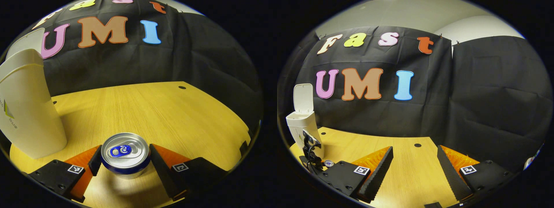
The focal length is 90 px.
Q: What's the camera depth reading for the wooden desk at <160, 116>? Measure in centimetres.
A: 32.3
Q: How far away from the viewer does the pop can at <125, 153> sit? Measure in centimetres.
A: 10.6
Q: Is it the case that pixel <137, 166> lies farther from the camera than pixel <113, 43>?
A: No.
Q: Let me check the distance from the pop can at <125, 153> to pixel <71, 63>. Measure in centimetres.
A: 62.0
